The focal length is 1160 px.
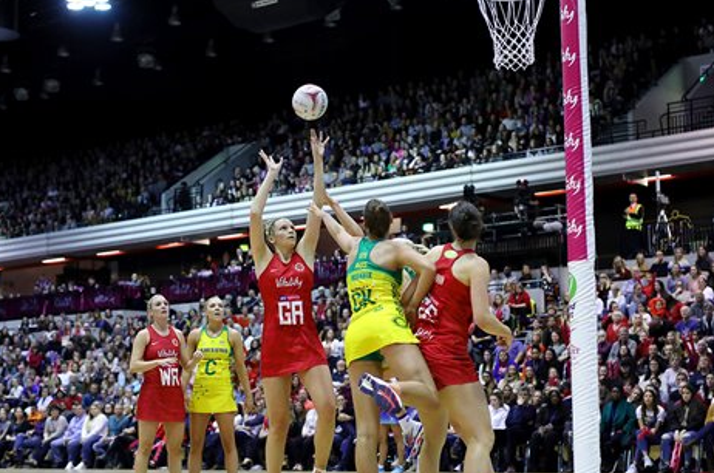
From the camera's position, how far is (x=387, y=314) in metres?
6.89

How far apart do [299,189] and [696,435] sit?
20.8 metres

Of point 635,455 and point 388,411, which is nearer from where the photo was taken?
point 388,411

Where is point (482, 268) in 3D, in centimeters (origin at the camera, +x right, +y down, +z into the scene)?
(73, 18, 674)

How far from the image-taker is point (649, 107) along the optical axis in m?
30.4

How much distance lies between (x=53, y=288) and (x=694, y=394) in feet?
99.4

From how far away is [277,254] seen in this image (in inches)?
344

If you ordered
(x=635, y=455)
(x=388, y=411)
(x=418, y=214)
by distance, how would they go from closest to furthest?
(x=388, y=411) → (x=635, y=455) → (x=418, y=214)

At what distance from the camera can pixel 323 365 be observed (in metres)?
8.68

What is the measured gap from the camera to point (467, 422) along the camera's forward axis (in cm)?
661

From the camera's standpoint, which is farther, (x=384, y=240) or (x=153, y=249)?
(x=153, y=249)

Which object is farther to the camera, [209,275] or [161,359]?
[209,275]

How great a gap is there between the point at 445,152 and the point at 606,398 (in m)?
16.4

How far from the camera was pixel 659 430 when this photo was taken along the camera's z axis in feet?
53.8

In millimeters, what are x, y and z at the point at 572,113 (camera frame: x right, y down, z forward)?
(1197, -683, 6425)

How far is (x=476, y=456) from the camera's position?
6.49m

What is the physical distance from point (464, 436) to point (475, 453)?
0.64 feet

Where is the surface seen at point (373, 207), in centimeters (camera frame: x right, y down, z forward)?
(10, -18, 713)

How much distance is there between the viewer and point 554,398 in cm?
1738

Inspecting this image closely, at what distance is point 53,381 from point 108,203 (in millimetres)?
14262

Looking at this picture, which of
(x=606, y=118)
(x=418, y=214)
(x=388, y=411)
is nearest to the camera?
(x=388, y=411)

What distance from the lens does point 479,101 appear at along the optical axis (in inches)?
1324

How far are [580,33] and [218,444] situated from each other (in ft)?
53.5
